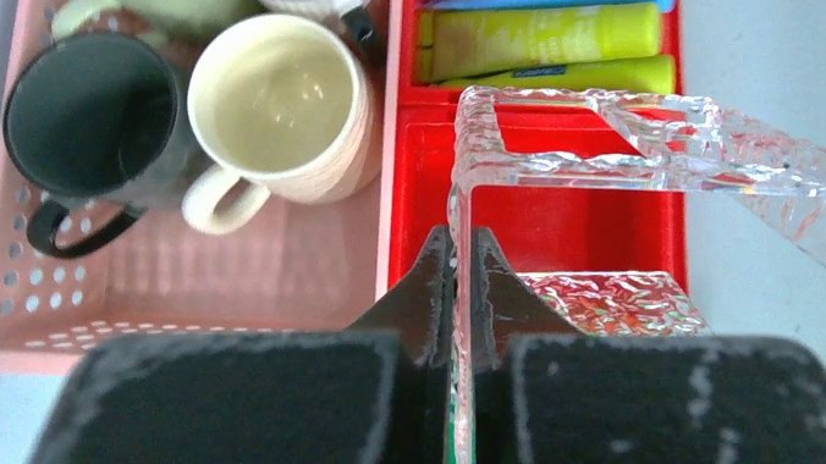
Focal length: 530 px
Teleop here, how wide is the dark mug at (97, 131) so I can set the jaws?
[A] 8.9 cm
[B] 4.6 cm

[A]

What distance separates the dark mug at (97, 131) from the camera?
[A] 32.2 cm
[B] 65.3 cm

[A]

